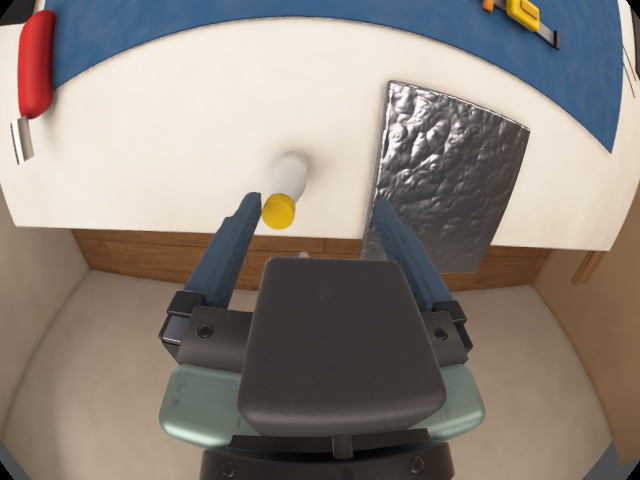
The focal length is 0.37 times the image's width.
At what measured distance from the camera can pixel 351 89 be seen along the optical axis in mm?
239

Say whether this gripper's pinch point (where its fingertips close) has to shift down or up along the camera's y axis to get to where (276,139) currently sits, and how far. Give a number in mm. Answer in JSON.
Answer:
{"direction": "up", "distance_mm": 101}

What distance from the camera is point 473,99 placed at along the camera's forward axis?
23.4 centimetres

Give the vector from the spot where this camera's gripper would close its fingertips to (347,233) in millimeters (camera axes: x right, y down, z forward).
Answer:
(44, 15, 190)

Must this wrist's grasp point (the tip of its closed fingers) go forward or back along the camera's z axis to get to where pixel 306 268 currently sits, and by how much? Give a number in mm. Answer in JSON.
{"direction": "back", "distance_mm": 119}

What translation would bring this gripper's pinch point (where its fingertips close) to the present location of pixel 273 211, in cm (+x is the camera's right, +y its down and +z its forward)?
(-3.4, 0.3, 0.9)

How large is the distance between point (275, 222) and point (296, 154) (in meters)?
0.12

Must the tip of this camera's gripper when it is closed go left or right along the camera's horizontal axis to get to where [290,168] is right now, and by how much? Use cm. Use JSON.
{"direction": "left", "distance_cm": 2.7}

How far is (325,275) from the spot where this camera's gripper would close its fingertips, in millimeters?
125

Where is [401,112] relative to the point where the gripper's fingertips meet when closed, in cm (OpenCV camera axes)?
(10.0, -12.8, 7.5)

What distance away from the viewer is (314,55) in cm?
21.4

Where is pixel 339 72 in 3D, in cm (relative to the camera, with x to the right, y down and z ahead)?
(2.3, -19.7, 22.7)

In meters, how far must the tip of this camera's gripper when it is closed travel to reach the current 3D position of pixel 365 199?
0.17

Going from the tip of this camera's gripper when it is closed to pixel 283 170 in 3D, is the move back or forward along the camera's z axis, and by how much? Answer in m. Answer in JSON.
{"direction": "forward", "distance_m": 0.051}

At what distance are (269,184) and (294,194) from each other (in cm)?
3.2

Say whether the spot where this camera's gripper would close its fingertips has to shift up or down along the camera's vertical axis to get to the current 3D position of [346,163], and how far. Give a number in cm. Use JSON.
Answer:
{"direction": "up", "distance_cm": 7.5}

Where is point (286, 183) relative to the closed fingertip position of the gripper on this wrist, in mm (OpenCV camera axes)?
(-28, -25, 35)

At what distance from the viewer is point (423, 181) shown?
29.4cm

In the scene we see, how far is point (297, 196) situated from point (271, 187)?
25 millimetres

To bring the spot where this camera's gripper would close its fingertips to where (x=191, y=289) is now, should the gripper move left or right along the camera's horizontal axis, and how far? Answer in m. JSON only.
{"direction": "left", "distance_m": 0.048}
